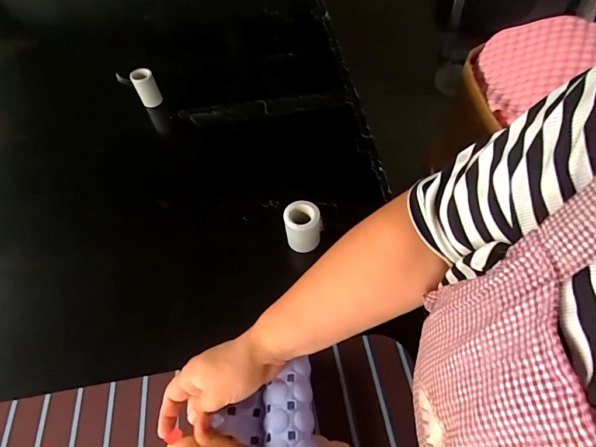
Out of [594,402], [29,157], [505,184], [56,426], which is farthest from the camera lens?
[29,157]

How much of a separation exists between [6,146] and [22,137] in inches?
1.31

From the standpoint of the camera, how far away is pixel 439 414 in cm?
25.1

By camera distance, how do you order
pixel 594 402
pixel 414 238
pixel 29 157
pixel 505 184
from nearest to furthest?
pixel 594 402
pixel 505 184
pixel 414 238
pixel 29 157

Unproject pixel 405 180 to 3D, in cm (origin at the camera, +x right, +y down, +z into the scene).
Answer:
(45.6, -18.1, 156.0)

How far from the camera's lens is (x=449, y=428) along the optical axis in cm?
23.6

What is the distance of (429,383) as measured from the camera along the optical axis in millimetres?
270

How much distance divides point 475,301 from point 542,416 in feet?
0.25

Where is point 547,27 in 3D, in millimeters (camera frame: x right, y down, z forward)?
(715, -561, 1054)

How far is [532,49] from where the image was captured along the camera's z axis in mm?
1080

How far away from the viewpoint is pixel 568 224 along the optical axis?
191 millimetres

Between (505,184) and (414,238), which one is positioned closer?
(505,184)

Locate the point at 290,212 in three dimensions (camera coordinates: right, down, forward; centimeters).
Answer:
(-1.0, -1.6, 52.4)

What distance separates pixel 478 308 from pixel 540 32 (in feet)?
3.92

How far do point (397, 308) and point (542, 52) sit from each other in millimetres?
1068

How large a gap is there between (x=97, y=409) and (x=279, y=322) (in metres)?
0.27

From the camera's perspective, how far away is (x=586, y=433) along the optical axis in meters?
0.16

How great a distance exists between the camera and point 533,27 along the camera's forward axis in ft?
3.59

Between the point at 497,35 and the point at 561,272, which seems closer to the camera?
the point at 561,272

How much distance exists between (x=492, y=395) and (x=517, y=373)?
2.2cm

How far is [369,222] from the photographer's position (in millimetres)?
370

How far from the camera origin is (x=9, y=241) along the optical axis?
0.63 m

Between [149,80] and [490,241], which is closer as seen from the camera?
[490,241]
